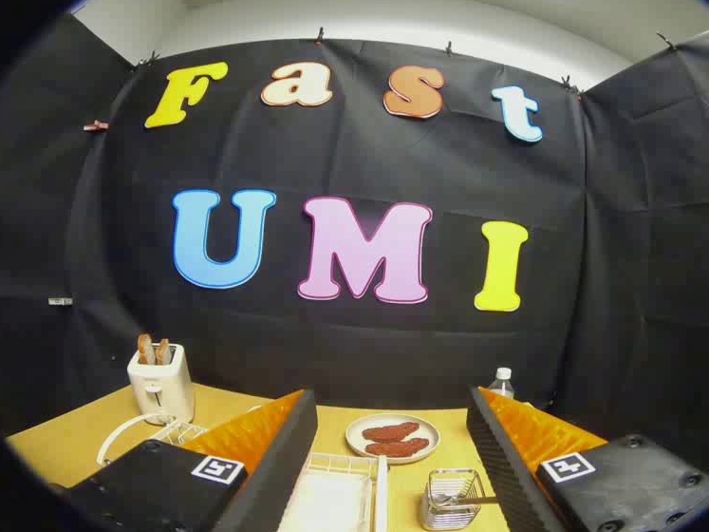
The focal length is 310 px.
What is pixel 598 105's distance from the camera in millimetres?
749

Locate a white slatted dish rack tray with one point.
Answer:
(333, 511)

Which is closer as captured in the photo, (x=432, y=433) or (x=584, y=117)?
(x=432, y=433)

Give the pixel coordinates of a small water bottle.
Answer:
[502,381]

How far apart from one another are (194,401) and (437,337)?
694 mm

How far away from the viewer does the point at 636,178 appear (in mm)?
649

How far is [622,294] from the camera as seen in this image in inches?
27.48

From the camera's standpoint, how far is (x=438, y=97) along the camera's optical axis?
0.82 meters

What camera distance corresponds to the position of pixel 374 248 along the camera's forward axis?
0.80 meters

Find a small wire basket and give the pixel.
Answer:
[446,498]

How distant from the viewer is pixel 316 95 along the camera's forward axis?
2.633 feet

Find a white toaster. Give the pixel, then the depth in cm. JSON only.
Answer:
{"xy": [160, 385], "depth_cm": 49.4}

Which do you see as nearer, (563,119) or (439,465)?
(439,465)

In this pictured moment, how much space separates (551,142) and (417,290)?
0.77 meters

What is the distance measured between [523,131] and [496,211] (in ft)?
1.19

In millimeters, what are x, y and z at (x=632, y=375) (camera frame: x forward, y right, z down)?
(599, 827, 393)

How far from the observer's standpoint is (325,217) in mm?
792

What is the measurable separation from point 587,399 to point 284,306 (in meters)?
1.03

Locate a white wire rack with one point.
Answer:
(177, 430)

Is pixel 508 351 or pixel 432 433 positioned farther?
pixel 508 351

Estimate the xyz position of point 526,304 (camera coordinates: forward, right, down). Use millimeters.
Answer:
(832, 516, 136)

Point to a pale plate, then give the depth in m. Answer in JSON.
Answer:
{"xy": [393, 438], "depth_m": 0.551}

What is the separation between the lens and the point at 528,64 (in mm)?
845
